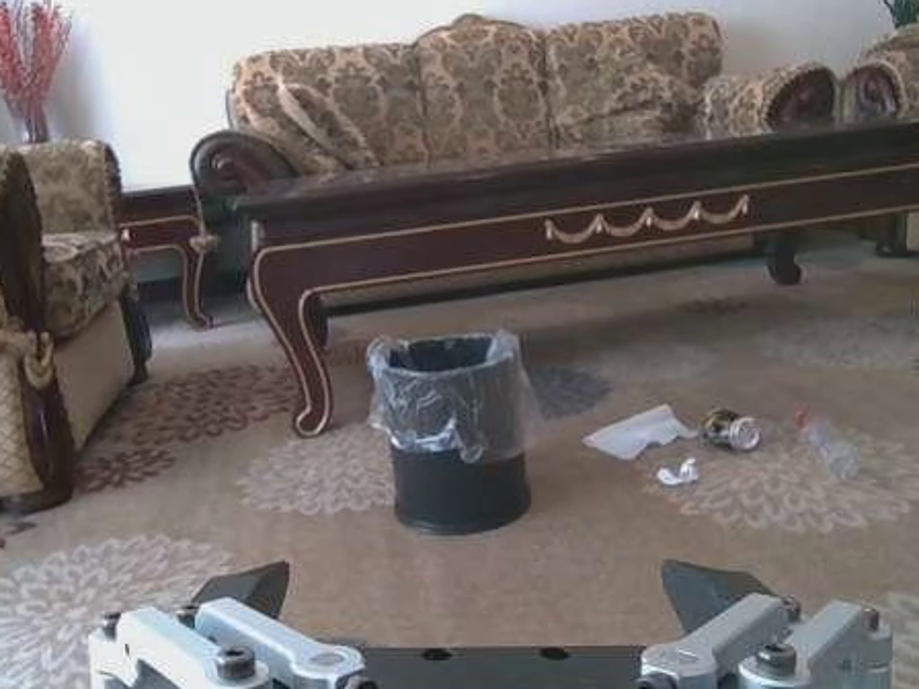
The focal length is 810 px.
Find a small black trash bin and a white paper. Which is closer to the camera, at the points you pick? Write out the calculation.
Small black trash bin: pixel (448, 392), depth ≈ 118.6 cm
White paper: pixel (653, 427), depth ≈ 153.3 cm
Compare the depths: 118.6 < 153.3
Closer: small black trash bin
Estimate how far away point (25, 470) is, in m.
1.454
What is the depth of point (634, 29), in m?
3.338
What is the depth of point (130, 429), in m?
1.925
